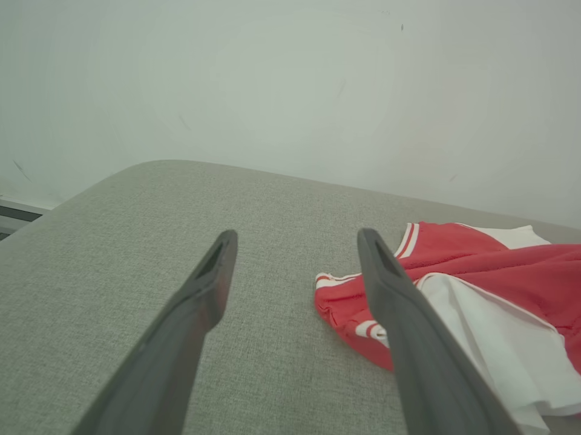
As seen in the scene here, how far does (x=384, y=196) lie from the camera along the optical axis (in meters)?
0.444

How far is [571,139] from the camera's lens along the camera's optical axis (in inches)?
21.24

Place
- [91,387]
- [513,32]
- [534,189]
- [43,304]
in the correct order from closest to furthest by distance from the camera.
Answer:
[91,387], [43,304], [513,32], [534,189]

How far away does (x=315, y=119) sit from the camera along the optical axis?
1.947 ft

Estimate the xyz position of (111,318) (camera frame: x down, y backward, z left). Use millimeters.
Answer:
(75, -212, 133)

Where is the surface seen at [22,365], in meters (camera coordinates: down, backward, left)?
(0.097, -0.179, 0.175)

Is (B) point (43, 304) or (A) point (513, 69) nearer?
(B) point (43, 304)

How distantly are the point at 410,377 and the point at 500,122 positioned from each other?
649mm

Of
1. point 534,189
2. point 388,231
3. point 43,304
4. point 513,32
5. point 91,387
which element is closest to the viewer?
point 91,387

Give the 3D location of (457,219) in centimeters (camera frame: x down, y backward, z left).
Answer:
(0.3, -40.3, -23.5)

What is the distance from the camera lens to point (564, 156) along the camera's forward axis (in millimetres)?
555

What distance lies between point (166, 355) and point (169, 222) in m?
0.276

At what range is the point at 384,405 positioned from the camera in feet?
0.583

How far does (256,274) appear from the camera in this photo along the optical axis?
25.7 centimetres

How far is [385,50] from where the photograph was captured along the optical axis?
0.524m

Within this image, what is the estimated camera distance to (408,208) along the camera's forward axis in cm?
41.3

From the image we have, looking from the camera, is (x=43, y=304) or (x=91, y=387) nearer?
(x=91, y=387)

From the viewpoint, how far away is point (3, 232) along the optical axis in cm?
69.8

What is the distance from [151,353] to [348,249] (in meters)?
0.256

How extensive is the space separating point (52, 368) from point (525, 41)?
2.467ft

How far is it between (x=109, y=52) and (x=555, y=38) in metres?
0.823

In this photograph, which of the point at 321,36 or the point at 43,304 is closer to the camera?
the point at 43,304

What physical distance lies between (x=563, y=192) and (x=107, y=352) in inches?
31.97
